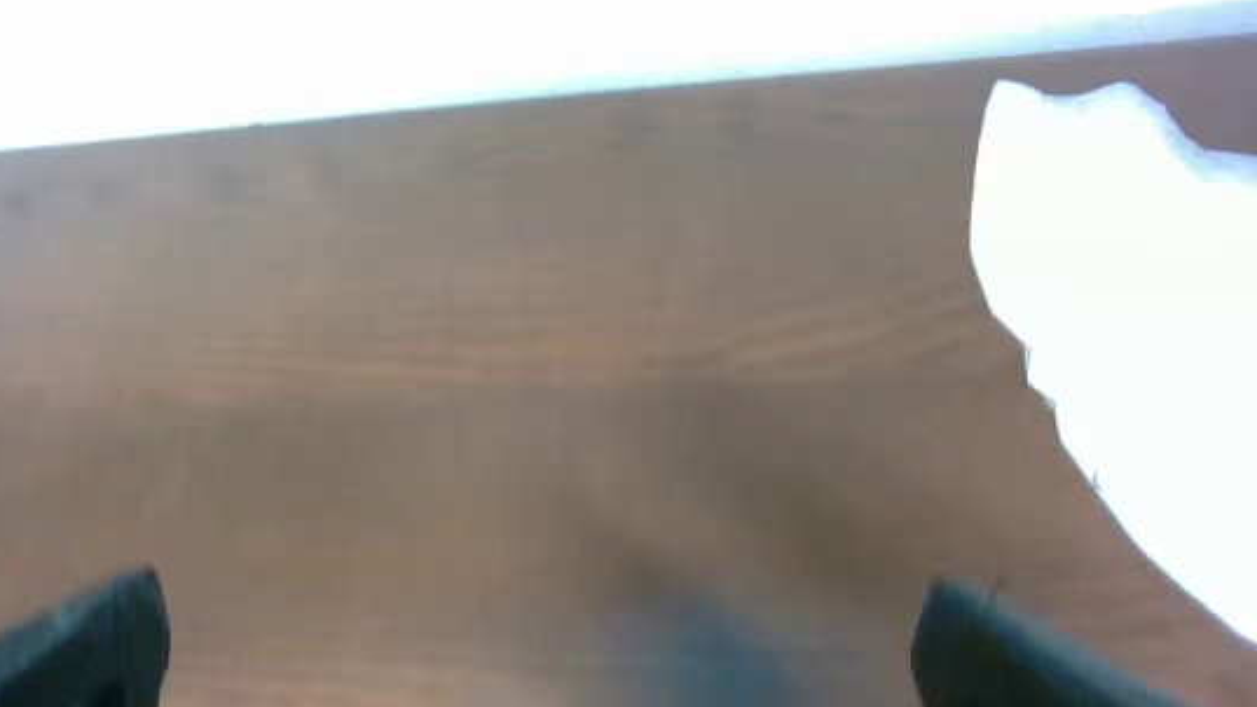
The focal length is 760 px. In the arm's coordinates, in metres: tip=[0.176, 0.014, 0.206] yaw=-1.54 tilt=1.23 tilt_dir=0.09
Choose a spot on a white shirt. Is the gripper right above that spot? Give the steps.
White shirt: pixel (1155, 340)
Going straight down, the gripper lands: below the picture
Gap right in the picture ~ 0.264 m
Gap up in the picture ~ 0.222 m
Picture right, in the arm's axes = (cos(yaw), sin(yaw)) = (cos(-1.54), sin(-1.54)) = (0.031, -1.000)
Picture up, in the arm's axes = (-sin(yaw), cos(yaw)) = (1.000, 0.031)
Move = gap right * picture right + gap up * picture up = 0.264 * (0.031, -1.000) + 0.222 * (1.000, 0.031) = (0.230, -0.257) m
Goal = tip + move = (0.176, 0.014) + (0.230, -0.257) = (0.406, -0.243) m
Length of the move = sqrt(0.230**2 + (-0.257)**2) = 0.345 m
Lined up (within 0.02 m)? 0.345 >= 0.02, so no
